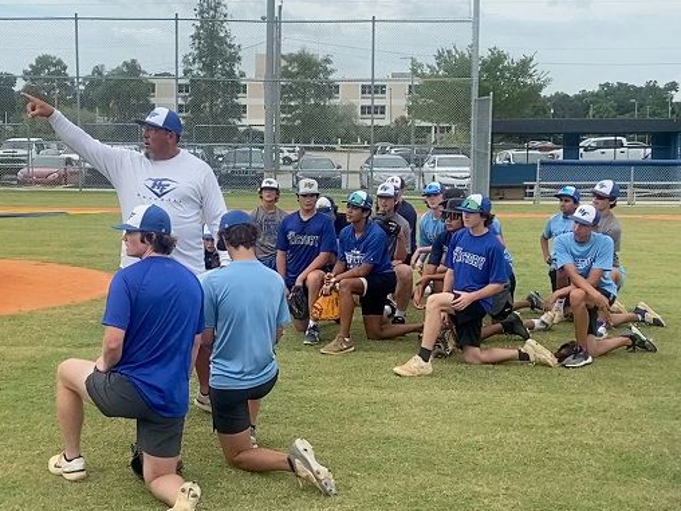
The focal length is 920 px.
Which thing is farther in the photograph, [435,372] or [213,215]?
[435,372]

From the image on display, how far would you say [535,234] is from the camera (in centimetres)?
1866

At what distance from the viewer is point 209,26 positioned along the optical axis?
1026 inches

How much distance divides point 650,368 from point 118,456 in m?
4.75

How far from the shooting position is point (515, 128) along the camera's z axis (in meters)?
41.3

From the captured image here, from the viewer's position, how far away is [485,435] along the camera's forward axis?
5.98 metres

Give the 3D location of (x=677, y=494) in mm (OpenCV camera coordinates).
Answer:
(1794, 1278, 5068)

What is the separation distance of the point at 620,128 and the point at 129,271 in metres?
42.4

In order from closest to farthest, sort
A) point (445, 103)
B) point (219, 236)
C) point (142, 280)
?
point (142, 280) < point (219, 236) < point (445, 103)

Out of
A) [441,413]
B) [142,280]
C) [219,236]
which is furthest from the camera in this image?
[441,413]

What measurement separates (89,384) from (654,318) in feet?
22.3

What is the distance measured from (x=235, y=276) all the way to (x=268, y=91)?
65.8 feet

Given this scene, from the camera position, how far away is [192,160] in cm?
597

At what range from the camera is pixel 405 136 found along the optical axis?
25.6m

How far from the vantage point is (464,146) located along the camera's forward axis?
25210 mm

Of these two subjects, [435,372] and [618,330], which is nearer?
[435,372]

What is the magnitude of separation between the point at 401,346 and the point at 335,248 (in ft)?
3.72

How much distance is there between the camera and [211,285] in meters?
5.01

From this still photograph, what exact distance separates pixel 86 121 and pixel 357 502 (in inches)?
934

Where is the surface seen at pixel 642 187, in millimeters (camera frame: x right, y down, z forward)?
(10839, -2463, 34166)

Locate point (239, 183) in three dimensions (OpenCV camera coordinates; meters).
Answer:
(-2.97, -2.12, 26.69)

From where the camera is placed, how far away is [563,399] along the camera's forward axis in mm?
6955

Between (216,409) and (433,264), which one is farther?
(433,264)
